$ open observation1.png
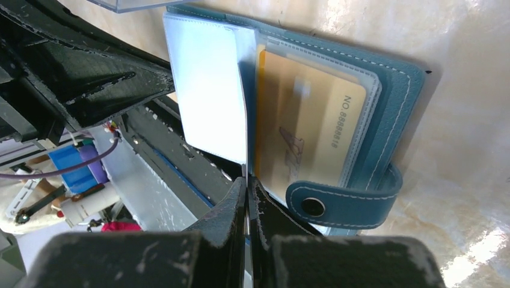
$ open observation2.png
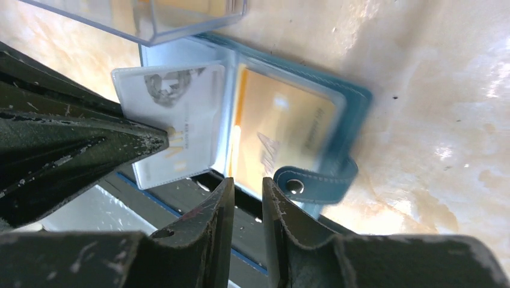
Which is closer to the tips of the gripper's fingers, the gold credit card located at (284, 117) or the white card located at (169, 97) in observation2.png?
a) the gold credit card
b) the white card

a)

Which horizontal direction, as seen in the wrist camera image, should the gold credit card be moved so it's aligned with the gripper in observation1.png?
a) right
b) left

b)

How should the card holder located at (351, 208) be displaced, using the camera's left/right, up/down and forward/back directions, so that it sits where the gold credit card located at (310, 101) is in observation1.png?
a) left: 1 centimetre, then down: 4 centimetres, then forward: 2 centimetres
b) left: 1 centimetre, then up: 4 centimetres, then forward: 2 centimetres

b)

